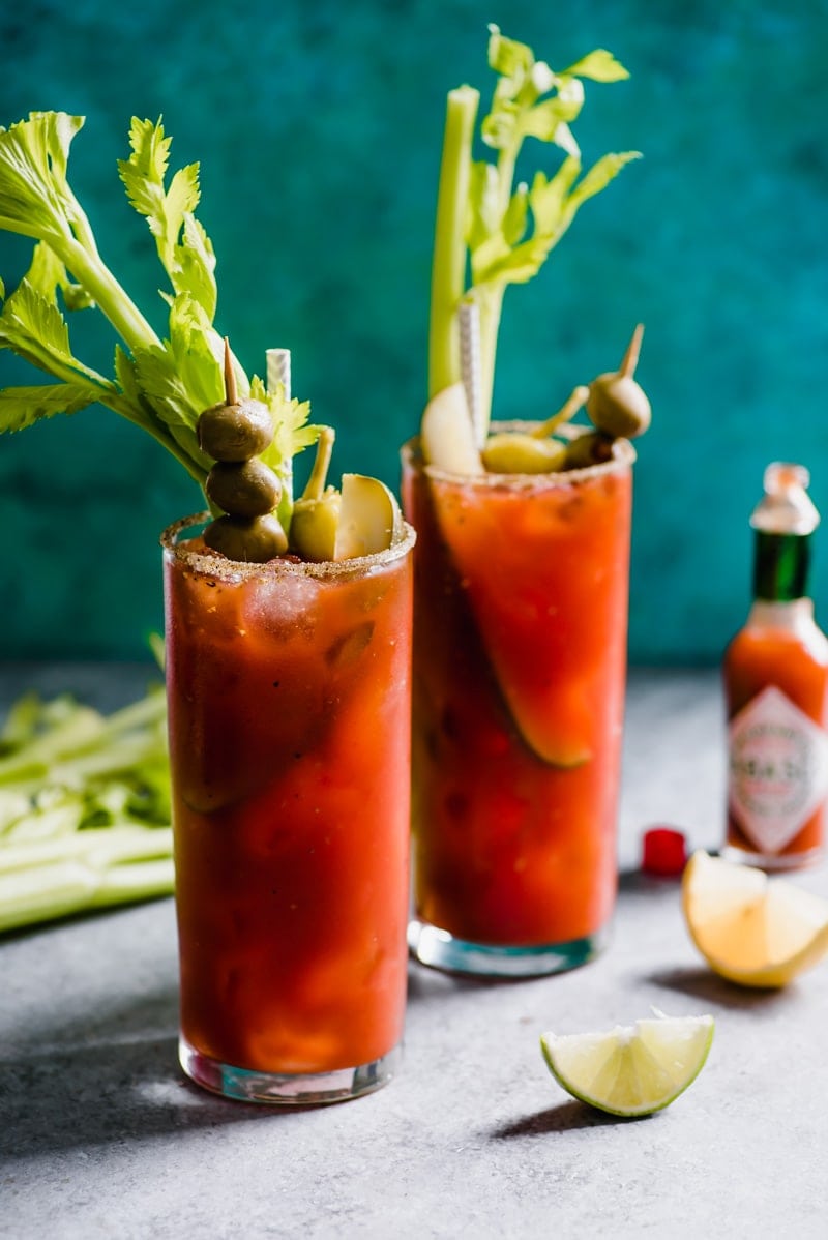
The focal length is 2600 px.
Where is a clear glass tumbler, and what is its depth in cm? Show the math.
Location: (290, 816)
Edges: (286, 563), (295, 1099)
Size in pixels = sqrt((295 - 286)^2 + (1099 - 563)^2) = 536 px
Physical size: about 14.9 cm
Depth = focal length * physical size / size in pixels = 2600 * 14.9 / 536 = 72.3 cm
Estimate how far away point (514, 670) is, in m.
0.790
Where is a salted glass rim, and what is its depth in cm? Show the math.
Location: (274, 564)
Edges: (165, 552), (403, 557)
Size in pixels = sqrt((403 - 165)^2 + (557 - 552)^2) = 238 px
Physical size: about 6.5 cm
Depth = focal length * physical size / size in pixels = 2600 * 6.5 / 238 = 71.0 cm
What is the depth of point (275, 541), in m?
0.706
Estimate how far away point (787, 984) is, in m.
0.819
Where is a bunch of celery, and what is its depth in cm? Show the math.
Location: (503, 207)
Edges: (437, 393), (548, 66)
Size in pixels = sqrt((548 - 437)^2 + (393 - 66)^2) = 345 px
Physical size: about 10.5 cm
Depth = focal length * physical size / size in pixels = 2600 * 10.5 / 345 = 79.1 cm
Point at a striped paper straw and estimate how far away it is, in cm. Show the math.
Location: (471, 366)
Edges: (466, 301), (477, 446)
Size in pixels = sqrt((477 - 466)^2 + (446 - 301)^2) = 145 px
Physical size: about 4.4 cm
Depth = focal length * physical size / size in pixels = 2600 * 4.4 / 145 = 78.9 cm
